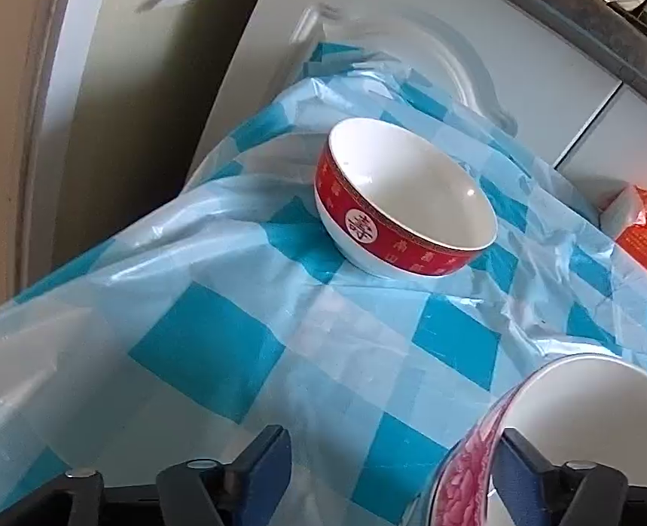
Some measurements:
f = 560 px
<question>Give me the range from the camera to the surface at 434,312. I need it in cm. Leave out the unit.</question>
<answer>33.7</answer>
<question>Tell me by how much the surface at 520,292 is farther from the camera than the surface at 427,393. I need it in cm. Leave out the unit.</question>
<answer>11.2</answer>
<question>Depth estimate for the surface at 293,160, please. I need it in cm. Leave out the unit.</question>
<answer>35.4</answer>
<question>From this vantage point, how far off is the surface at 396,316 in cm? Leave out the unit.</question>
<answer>31.6</answer>
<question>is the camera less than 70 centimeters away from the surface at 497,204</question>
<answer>yes</answer>
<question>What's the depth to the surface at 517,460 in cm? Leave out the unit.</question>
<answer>11.2</answer>
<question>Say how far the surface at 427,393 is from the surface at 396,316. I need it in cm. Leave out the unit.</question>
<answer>5.1</answer>
